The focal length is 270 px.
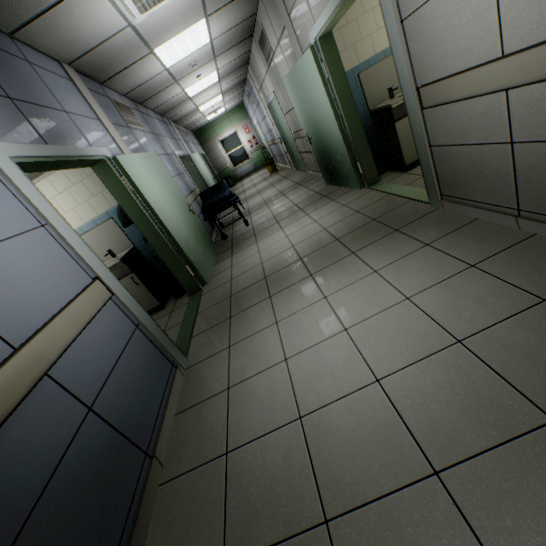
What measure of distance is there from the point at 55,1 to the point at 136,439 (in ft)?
12.7

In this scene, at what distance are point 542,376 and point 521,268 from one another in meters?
0.81

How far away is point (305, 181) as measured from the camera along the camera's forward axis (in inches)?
278

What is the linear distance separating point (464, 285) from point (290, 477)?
1.59 metres

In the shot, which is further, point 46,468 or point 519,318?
point 519,318

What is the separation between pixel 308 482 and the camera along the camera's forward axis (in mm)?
1309

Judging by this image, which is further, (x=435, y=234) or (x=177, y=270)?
(x=177, y=270)

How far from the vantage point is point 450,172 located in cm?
243

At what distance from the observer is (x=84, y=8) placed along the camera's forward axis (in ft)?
9.20

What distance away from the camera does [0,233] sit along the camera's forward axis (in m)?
1.56

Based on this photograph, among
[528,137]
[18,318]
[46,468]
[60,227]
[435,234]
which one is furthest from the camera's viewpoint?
[435,234]

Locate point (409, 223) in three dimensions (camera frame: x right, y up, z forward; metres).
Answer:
(1.43, 0.52, 2.84)

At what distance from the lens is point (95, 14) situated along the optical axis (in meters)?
2.96

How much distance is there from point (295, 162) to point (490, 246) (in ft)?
25.1

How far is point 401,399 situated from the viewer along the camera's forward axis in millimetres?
1419

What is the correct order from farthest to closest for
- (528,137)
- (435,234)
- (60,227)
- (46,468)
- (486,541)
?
1. (435,234)
2. (60,227)
3. (528,137)
4. (46,468)
5. (486,541)

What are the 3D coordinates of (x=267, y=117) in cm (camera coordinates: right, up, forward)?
(-19, 536, 940)

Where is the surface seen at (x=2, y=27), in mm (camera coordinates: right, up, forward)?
(-2479, 2244, 2498)

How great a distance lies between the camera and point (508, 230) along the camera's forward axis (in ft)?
6.77

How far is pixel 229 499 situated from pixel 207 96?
10478 mm

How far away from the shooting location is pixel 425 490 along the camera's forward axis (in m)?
1.09

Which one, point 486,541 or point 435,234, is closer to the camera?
point 486,541

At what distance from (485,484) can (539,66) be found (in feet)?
6.39
